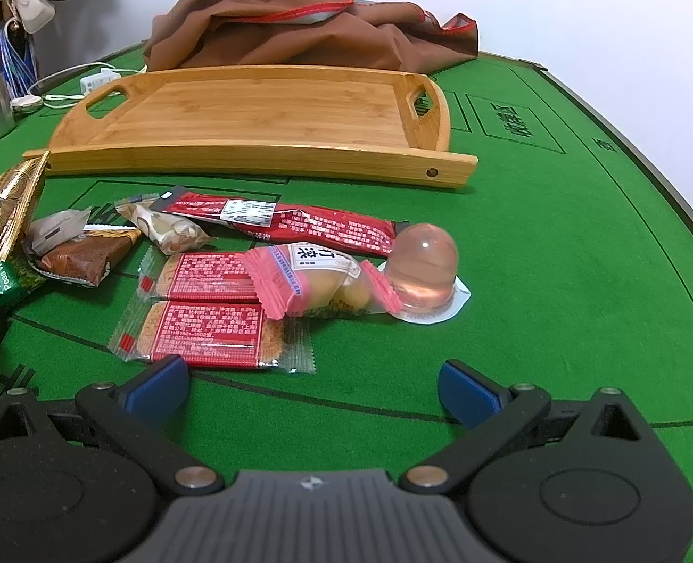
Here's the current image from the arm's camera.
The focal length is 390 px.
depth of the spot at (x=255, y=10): 392 mm.
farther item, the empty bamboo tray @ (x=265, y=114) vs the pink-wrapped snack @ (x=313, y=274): The empty bamboo tray.
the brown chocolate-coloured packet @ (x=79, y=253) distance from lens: 174 mm.
